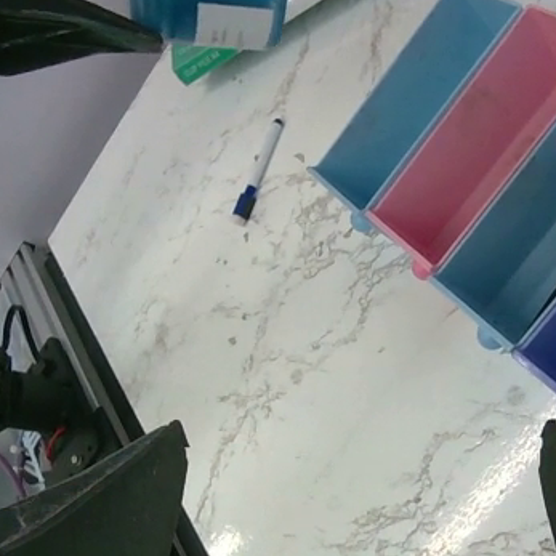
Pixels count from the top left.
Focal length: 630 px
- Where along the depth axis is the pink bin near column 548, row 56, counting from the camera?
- 41.5 cm
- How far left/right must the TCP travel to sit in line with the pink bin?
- right 12.4 cm
